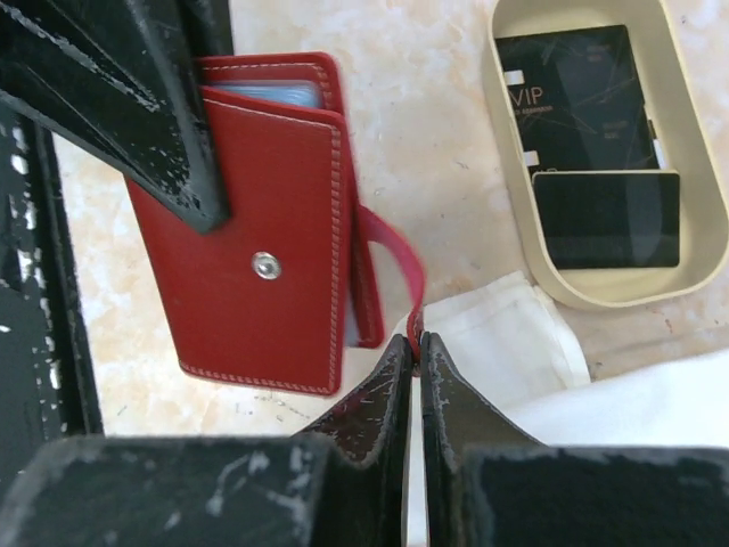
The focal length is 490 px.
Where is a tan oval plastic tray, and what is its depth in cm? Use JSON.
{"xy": [607, 287], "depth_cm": 28.1}
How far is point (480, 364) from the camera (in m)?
0.25
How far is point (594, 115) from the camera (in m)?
0.29
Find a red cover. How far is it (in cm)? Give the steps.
Position in the image: (255, 325)
Endpoints: (225, 57), (325, 395)
Span in the image = sqrt((325 - 225)**2 + (395 - 57)**2) = 352 px
True span ~ 10.8 cm
Depth = focal length * true span / span in the image = 490 * 10.8 / 352 = 15.0 cm
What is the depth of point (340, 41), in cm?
30.4
